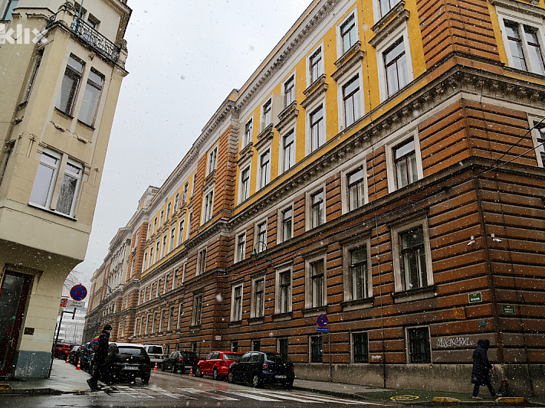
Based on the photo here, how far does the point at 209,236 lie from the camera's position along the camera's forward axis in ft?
122

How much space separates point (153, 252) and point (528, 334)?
51289 mm

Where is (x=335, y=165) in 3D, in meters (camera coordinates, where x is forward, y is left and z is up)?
(22.90, -3.43, 2.09)

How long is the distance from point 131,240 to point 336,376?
59477mm

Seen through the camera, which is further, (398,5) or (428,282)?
(398,5)

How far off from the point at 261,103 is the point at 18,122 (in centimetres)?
2122

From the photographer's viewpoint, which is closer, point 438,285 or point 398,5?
point 438,285

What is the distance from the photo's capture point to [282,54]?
31.5 metres

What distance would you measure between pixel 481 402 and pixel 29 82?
19.3 m

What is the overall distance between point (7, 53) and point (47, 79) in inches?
97.1

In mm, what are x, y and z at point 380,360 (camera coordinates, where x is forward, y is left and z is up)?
(17191, -4436, -6444)

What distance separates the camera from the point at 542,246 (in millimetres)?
14877

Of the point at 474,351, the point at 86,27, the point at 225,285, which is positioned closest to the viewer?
the point at 474,351

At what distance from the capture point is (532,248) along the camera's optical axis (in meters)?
14.7

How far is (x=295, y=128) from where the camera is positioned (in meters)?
28.4

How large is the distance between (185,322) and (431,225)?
28.6 metres

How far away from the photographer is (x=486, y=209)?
14.6 metres

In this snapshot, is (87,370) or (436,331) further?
(87,370)

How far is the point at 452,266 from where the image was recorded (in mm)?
14960

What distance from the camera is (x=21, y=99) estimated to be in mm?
16585

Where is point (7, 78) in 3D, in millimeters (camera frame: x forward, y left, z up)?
(16739, 10388, 4927)

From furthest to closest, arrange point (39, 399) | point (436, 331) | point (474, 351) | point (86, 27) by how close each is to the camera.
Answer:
1. point (86, 27)
2. point (436, 331)
3. point (474, 351)
4. point (39, 399)

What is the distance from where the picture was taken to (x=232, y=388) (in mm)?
16913
